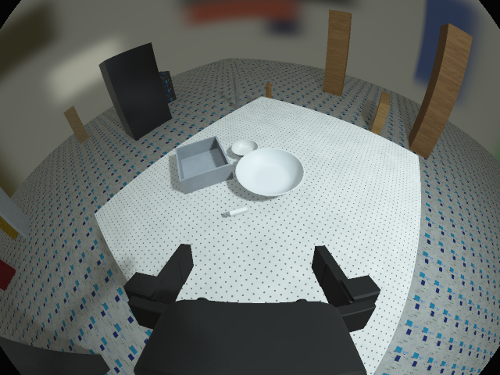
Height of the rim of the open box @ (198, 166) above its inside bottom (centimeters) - 4 centimetres
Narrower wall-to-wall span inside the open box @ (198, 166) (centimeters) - 12 centimetres
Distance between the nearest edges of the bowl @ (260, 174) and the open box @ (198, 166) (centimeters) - 1 centimetre
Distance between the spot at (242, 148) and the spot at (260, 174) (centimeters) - 13 centimetres
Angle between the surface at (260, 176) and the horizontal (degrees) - 0 degrees
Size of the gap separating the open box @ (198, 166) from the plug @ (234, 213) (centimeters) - 10 centimetres
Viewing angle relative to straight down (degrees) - 41 degrees
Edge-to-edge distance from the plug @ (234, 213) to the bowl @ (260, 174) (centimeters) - 3 centimetres
